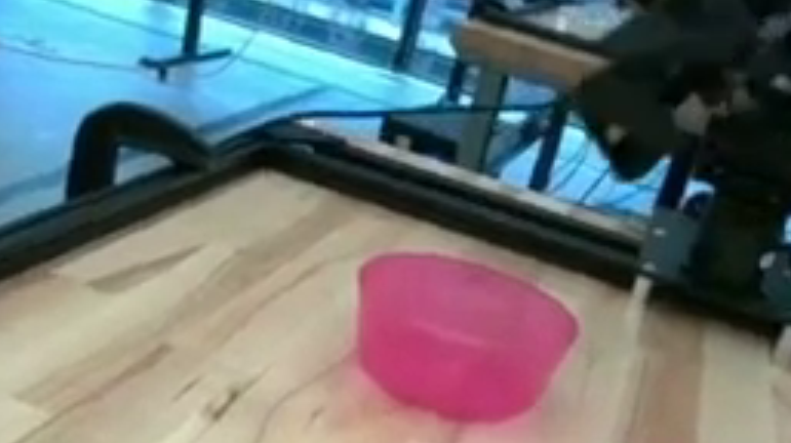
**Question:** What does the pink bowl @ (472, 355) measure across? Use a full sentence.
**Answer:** The width across the pink bowl @ (472, 355) works out to 10.1 cm.

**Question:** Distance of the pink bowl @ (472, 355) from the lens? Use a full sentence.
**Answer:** Looking through the camera, the pink bowl @ (472, 355) is about 47.7 cm away.

